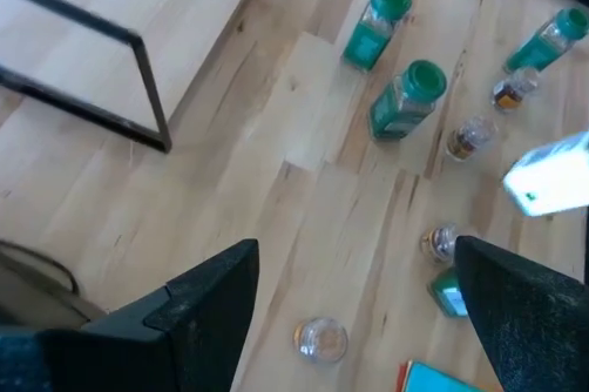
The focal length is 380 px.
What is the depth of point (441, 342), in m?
0.41
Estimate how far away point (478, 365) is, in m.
0.41
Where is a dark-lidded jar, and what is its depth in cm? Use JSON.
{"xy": [390, 5], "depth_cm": 39.8}
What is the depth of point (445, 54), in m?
0.55
